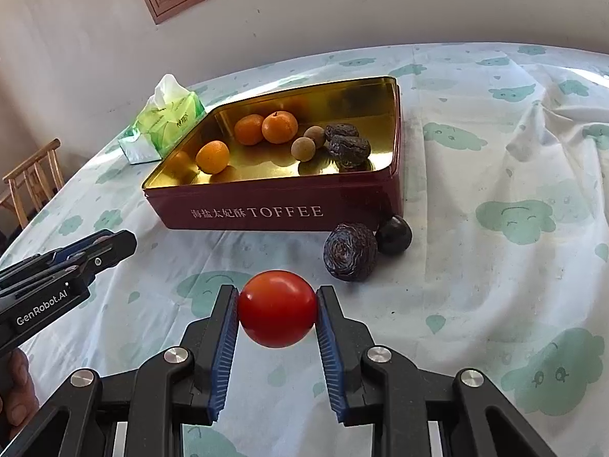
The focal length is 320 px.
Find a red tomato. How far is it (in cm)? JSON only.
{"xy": [276, 304], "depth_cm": 10.7}
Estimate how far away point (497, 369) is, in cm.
11.9
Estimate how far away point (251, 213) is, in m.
0.252
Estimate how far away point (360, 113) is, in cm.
34.4
